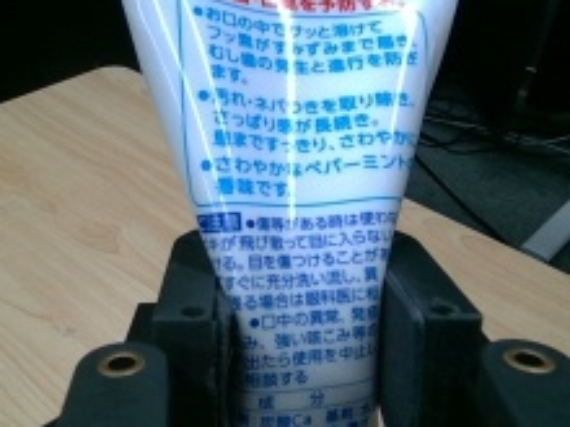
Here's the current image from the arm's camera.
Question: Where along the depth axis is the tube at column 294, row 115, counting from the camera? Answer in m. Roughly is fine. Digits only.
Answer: 0.08

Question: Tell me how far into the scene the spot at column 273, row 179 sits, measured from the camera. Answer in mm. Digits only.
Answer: 82

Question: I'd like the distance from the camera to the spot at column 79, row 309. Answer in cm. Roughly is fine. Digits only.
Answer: 32

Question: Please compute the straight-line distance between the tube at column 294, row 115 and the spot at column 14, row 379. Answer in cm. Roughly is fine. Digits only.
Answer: 26

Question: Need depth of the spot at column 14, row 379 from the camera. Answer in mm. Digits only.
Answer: 281

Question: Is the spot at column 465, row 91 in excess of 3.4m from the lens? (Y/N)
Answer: N.

